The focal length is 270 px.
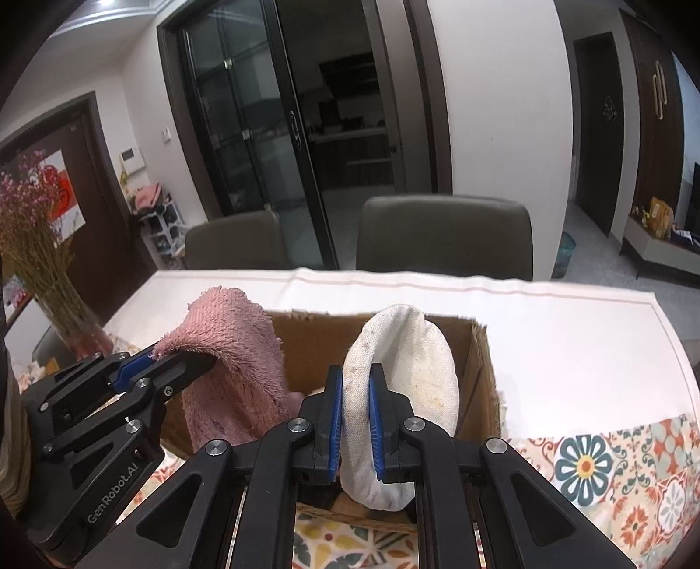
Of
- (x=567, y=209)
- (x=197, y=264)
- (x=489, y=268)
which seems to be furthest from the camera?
(x=567, y=209)

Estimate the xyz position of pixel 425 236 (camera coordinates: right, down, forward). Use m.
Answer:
(0.144, -0.131, 0.521)

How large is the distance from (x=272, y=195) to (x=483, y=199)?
1392 millimetres

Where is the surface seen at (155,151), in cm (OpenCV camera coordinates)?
(-144.1, -108.4, 132.2)

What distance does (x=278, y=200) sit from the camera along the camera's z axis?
5.093 feet

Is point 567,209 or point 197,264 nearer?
point 197,264

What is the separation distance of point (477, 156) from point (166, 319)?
1269 mm

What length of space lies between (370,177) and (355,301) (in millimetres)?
2976

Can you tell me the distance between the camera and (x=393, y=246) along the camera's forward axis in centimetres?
54.9

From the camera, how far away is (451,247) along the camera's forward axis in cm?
50.7

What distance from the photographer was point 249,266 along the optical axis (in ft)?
2.152

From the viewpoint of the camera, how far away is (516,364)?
0.306 meters

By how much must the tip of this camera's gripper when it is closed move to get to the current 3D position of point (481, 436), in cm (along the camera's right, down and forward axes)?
(7.8, 4.7, 1.0)

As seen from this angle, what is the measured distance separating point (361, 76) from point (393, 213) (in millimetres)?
3120

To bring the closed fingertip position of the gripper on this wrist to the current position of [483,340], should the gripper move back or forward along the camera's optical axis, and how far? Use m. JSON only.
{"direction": "forward", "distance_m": 0.043}

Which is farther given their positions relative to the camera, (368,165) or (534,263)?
(368,165)

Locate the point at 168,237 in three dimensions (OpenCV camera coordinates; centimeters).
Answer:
(-134.5, -46.8, 157.9)

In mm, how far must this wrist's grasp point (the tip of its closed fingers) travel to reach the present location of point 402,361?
25

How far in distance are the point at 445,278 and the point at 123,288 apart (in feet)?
7.042

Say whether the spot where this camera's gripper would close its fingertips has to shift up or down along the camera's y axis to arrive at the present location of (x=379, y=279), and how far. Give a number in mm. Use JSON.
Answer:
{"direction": "up", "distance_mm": 79}

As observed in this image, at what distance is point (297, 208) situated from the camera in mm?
1565

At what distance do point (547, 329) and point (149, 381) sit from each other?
456 mm

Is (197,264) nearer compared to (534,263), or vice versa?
(197,264)

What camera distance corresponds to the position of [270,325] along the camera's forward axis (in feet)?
0.523

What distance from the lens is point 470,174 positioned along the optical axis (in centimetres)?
103.1

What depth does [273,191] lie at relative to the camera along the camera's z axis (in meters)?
1.516

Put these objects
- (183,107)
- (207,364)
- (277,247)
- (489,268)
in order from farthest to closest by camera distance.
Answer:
(183,107) > (277,247) > (489,268) > (207,364)
